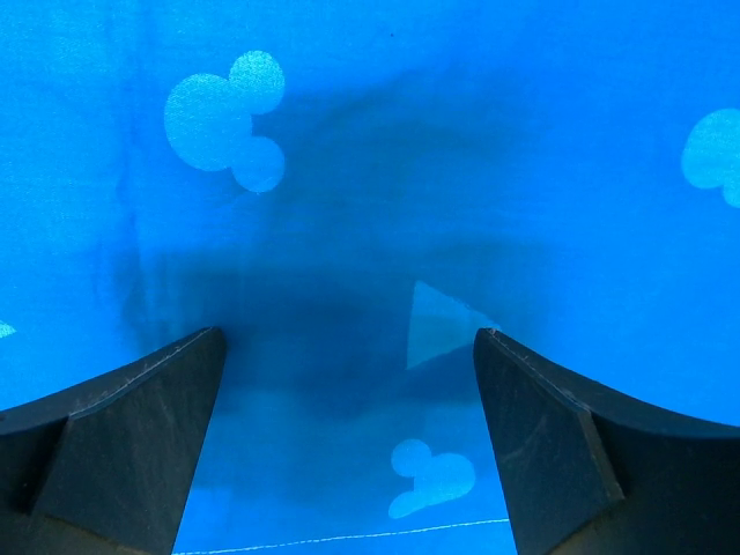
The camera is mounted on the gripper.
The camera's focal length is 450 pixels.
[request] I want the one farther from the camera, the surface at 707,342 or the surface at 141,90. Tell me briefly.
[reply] The surface at 707,342 is further.
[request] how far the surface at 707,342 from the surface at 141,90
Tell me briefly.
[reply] Around 0.209 meters.
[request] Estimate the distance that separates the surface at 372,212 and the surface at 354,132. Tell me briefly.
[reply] Roughly 0.023 meters.
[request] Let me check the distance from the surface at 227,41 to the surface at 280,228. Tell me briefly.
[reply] roughly 0.050 meters
